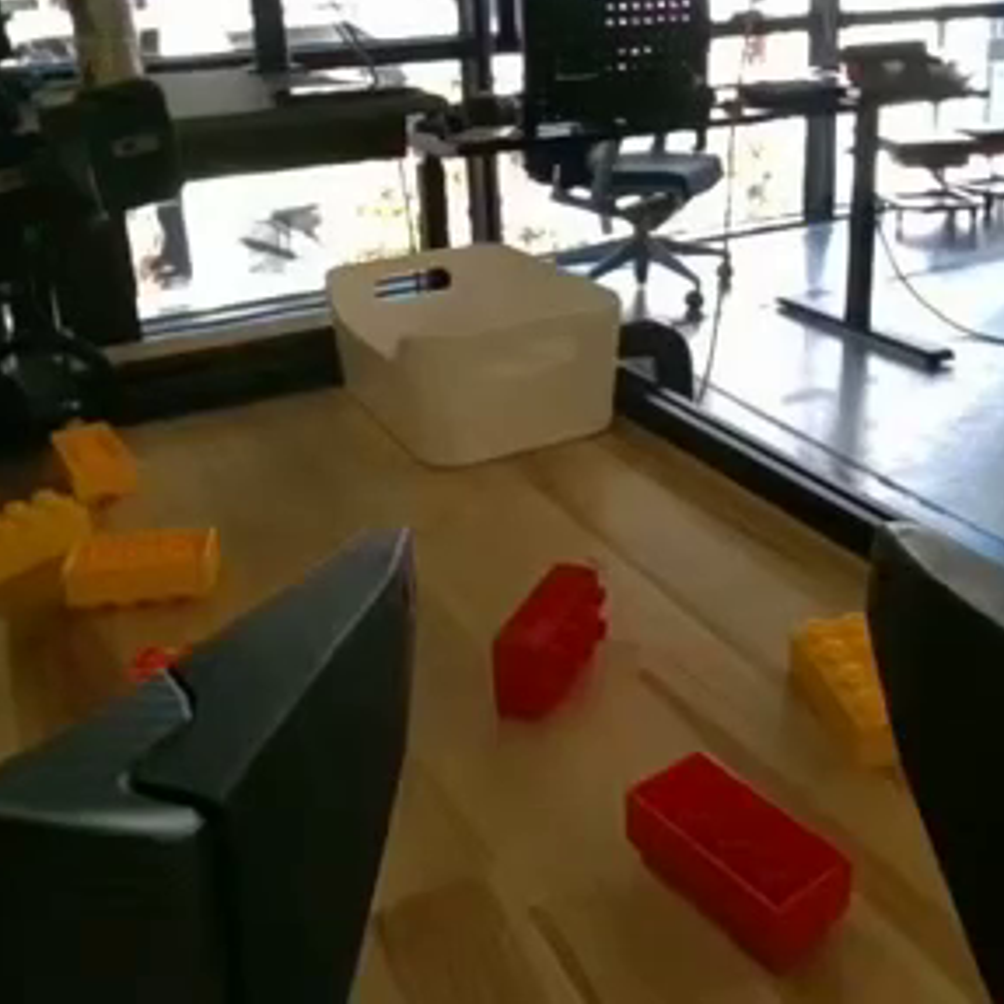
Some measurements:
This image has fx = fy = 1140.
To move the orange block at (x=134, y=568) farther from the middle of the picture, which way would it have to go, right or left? left
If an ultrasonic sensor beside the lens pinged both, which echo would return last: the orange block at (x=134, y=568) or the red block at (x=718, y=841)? the orange block
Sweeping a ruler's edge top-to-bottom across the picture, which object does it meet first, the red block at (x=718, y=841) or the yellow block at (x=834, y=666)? the yellow block
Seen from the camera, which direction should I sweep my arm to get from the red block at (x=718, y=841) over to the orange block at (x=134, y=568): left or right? left
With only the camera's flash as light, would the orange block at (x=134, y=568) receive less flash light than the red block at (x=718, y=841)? yes
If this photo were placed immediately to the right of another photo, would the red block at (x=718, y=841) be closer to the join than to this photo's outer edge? no
